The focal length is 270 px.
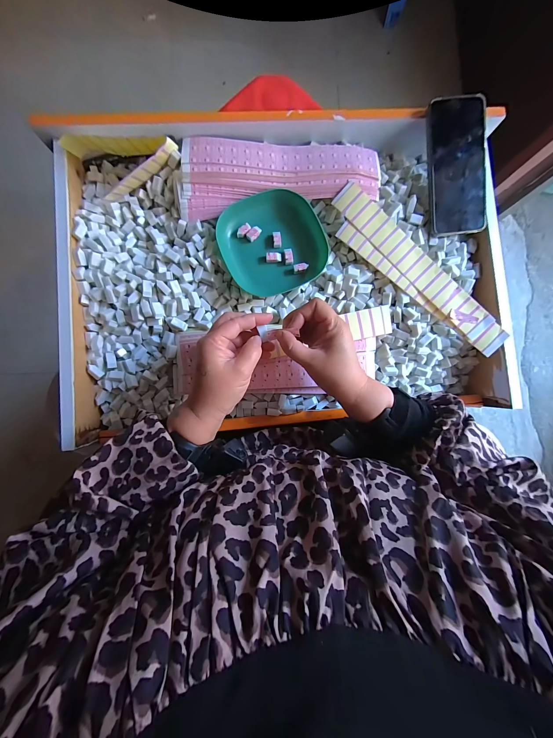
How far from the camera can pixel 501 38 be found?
787 mm

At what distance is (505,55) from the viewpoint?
0.780 m

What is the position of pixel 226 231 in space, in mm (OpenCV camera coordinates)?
(-68, -185, 357)

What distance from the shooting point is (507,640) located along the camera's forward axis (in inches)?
5.51

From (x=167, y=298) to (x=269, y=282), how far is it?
139 mm

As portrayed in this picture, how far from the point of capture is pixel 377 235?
361mm

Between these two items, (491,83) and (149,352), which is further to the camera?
(491,83)

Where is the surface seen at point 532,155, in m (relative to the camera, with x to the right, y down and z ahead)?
(0.722, -0.601, 0.749)

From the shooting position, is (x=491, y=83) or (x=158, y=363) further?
(x=491, y=83)

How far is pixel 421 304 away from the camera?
36.8cm

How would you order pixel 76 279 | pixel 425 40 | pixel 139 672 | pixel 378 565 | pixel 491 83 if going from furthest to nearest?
pixel 425 40 > pixel 491 83 > pixel 76 279 > pixel 378 565 > pixel 139 672

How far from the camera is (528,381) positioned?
1002mm

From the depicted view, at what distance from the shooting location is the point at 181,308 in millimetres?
352

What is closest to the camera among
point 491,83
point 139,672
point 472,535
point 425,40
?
point 139,672

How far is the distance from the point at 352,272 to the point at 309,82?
1.177 m

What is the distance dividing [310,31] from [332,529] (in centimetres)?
153.3

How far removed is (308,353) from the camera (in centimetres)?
27.6

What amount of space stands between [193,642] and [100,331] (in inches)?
13.44

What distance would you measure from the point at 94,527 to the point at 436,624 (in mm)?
277

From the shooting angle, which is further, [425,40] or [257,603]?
[425,40]

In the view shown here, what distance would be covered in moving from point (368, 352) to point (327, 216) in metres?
0.203

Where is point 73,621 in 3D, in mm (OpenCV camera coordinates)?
(-128, 159, 167)

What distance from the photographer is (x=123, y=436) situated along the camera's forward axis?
0.839 feet
